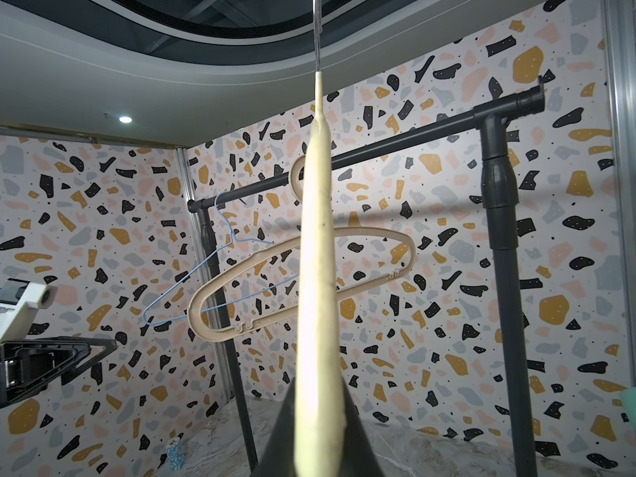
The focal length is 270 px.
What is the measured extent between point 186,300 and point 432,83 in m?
1.028

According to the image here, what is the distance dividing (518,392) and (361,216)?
53.5 cm

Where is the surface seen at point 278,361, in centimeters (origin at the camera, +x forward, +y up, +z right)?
(99.0, -42.5, -14.5)

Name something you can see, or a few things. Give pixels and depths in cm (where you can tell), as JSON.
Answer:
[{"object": "small patterned cup", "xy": [176, 452], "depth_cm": 77.7}, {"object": "cream hanger", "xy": [315, 268]}]

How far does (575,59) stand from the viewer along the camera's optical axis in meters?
0.533

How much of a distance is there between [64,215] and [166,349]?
49.1cm

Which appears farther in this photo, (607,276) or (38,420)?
(38,420)

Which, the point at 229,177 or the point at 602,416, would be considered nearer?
the point at 602,416

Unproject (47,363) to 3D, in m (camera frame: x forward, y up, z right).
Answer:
(0.341, -0.149, -0.346)

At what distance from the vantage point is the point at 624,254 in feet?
1.738

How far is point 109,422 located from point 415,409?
2.889 feet

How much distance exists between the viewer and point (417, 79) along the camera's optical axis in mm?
673

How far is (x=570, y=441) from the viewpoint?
62.1 centimetres

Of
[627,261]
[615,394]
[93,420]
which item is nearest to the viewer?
[627,261]

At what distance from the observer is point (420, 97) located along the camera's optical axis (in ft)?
2.210

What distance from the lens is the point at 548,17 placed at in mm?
545

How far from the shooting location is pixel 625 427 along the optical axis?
57.1 cm

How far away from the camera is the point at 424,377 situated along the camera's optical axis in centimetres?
75.7
